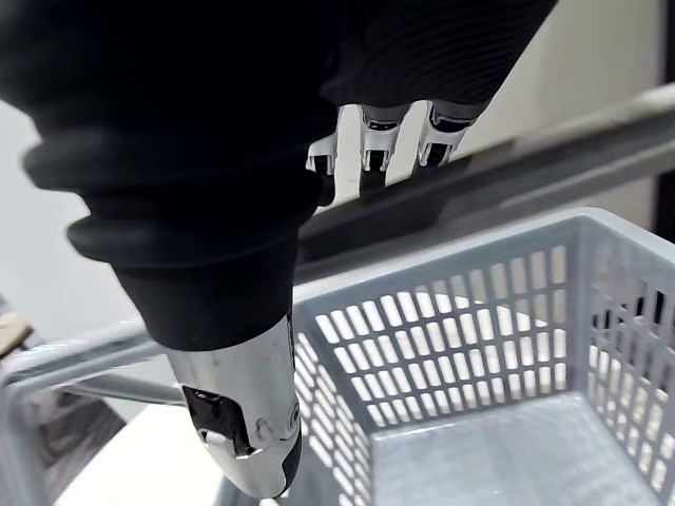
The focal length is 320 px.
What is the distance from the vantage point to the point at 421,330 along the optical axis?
0.291m

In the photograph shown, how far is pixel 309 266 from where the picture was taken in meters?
0.092

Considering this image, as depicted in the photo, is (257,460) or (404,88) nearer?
(404,88)

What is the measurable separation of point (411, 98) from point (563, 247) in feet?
0.781

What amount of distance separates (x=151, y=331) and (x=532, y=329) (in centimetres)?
29.3

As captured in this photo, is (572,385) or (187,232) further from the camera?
(572,385)

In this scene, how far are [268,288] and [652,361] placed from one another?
0.879 ft

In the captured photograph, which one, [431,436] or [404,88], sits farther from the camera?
[431,436]

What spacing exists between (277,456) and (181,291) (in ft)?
0.202

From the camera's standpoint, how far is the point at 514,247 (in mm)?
252

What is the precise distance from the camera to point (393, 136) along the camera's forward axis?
6.39 inches

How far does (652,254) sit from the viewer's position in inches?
7.44

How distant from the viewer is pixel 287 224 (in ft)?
0.203

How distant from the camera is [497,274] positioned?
0.278 metres

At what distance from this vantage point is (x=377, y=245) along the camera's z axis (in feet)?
0.276

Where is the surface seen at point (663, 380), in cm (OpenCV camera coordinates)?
(21.4, 7.4, 19.9)

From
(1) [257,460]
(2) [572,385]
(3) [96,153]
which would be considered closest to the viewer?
(3) [96,153]

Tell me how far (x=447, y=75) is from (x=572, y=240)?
9.41 inches

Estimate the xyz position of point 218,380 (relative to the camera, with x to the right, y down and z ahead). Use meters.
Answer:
(-0.026, 0.027, 0.076)

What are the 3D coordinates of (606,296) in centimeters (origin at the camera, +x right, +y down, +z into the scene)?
(20.2, 2.4, 23.1)

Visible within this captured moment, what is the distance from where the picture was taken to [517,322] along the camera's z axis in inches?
11.00

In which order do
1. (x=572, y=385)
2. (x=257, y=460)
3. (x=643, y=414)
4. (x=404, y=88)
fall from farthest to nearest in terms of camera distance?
(x=572, y=385) → (x=643, y=414) → (x=257, y=460) → (x=404, y=88)

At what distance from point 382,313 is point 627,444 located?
0.683 ft
